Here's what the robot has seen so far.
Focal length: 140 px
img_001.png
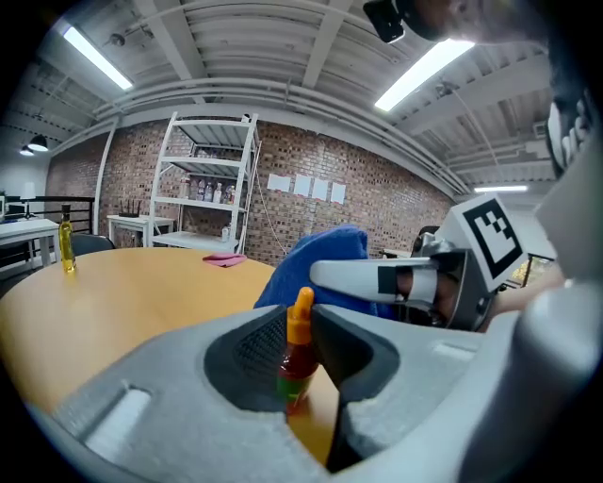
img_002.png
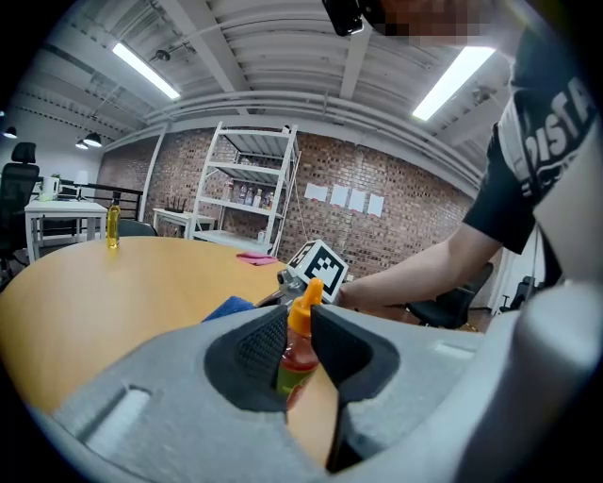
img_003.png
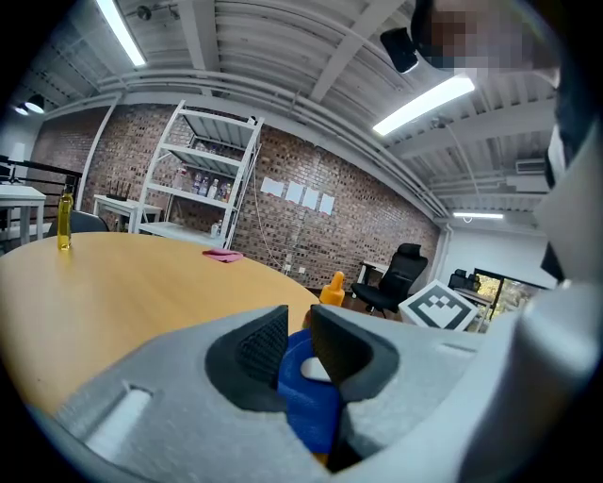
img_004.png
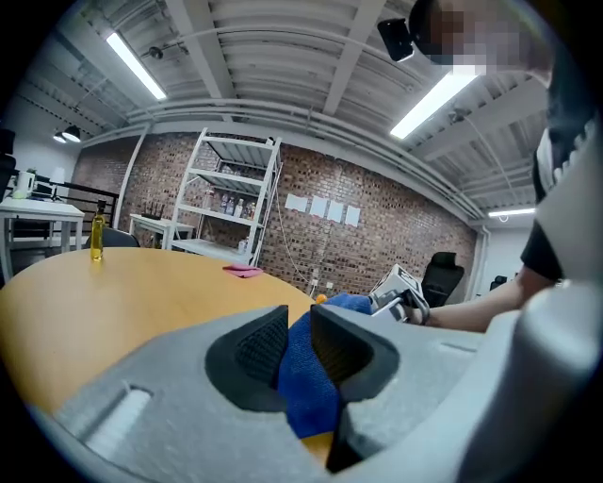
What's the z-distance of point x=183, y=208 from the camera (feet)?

4.2

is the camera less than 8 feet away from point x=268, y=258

yes

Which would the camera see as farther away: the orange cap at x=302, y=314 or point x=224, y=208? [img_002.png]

point x=224, y=208

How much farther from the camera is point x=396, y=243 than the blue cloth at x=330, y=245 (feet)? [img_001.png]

7.5

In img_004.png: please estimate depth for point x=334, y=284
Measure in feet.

6.9

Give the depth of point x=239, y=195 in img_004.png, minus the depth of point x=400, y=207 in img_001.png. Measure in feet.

-1.3

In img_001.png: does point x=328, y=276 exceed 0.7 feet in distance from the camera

no

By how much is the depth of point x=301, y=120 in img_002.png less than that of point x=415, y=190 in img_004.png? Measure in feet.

1.3

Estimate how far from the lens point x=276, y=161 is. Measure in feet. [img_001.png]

6.0

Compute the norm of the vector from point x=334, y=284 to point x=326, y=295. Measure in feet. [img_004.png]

0.7

